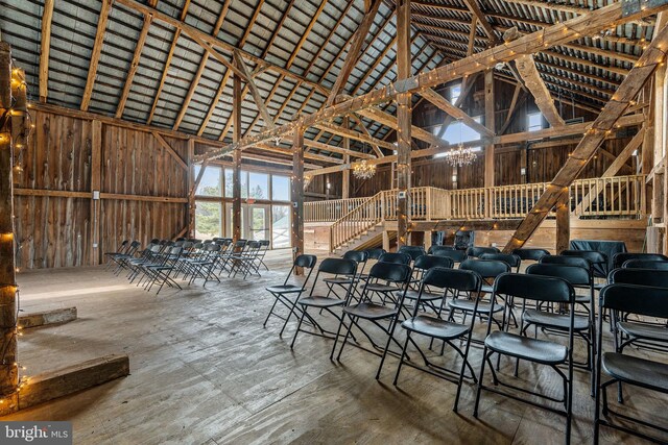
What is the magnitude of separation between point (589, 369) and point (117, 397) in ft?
12.2

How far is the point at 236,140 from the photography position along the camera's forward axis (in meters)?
9.79

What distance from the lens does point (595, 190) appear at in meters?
8.00

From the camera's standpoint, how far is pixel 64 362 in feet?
9.52

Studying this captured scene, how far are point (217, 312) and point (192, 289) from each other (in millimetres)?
1899

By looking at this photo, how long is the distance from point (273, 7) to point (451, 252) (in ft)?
29.5

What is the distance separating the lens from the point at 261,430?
1908 millimetres

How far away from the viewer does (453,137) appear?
1424cm

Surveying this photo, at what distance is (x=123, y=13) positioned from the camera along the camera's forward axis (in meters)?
8.25

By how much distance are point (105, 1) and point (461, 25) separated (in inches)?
400

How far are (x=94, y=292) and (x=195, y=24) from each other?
7.60m

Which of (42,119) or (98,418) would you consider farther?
(42,119)

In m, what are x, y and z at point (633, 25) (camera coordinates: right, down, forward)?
(5.48, -3.62, 5.77)

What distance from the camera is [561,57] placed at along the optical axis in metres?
7.98

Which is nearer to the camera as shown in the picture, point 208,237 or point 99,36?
point 99,36

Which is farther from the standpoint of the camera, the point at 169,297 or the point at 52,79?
the point at 52,79

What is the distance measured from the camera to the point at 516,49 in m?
4.70

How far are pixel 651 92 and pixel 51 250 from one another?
15885 millimetres

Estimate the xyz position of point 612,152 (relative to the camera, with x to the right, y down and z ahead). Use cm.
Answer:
(1001, -252, 1132)

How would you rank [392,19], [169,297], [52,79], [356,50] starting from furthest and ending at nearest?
1. [392,19]
2. [52,79]
3. [356,50]
4. [169,297]

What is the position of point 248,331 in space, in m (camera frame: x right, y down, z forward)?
(-1.00, 1.29, 3.70)

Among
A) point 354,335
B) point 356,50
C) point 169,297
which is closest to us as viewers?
point 354,335

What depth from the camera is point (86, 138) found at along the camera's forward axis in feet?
32.8
